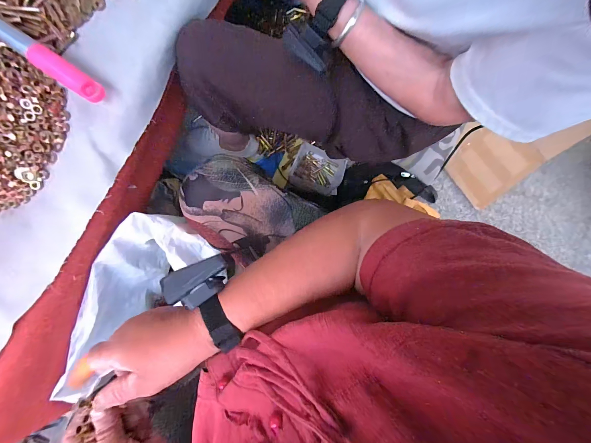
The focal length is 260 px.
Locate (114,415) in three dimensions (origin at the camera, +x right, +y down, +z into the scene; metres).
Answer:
(-0.208, 0.222, 0.298)

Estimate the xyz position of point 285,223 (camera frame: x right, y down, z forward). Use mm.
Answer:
(-14, 3, 365)

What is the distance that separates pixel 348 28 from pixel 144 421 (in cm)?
53.7

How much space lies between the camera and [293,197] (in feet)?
1.289

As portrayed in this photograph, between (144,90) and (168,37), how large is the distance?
0.286ft

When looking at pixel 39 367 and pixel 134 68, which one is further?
pixel 39 367

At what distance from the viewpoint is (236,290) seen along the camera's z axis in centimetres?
26.3

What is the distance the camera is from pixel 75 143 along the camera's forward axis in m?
0.362

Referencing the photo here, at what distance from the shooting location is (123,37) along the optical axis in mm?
370

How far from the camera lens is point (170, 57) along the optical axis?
0.397m

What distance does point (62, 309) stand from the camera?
0.419 m

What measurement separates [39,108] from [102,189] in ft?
0.430

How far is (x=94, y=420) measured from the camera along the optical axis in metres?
0.291

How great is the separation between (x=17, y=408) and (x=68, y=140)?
1.431 ft

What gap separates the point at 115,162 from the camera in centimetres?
37.5

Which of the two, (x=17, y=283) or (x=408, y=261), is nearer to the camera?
(x=408, y=261)

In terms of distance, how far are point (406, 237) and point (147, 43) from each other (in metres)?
0.437

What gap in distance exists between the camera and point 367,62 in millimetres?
322

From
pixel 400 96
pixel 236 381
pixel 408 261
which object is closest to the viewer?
pixel 408 261

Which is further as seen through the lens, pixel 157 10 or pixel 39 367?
pixel 39 367

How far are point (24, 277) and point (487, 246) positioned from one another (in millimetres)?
536

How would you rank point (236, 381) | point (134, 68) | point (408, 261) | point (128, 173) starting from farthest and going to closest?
point (128, 173), point (134, 68), point (236, 381), point (408, 261)

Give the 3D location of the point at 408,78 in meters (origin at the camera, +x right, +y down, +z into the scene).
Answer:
(0.136, -0.172, 0.312)
